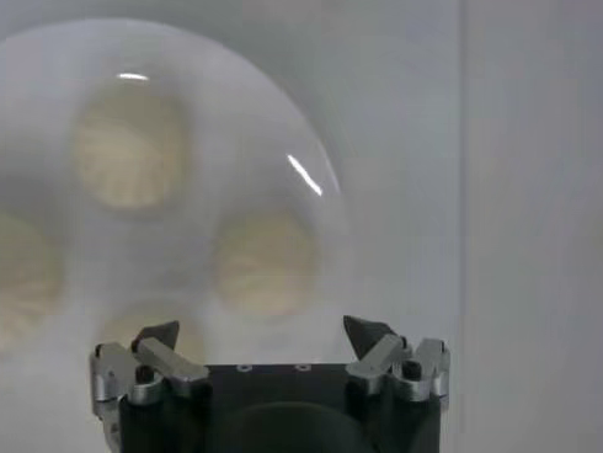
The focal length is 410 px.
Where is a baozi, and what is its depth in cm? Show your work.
Position in the image: (265, 264)
Edges: (265, 214), (265, 315)
Size in the image = 315 - 214 = 101 px
Real size ~ 7.7 cm
Distance from the camera = focal length * real size / size in the image = 410 * 7.7 / 101 = 31.3 cm
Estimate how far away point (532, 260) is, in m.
0.395
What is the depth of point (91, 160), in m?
0.265
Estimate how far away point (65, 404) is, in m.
0.258
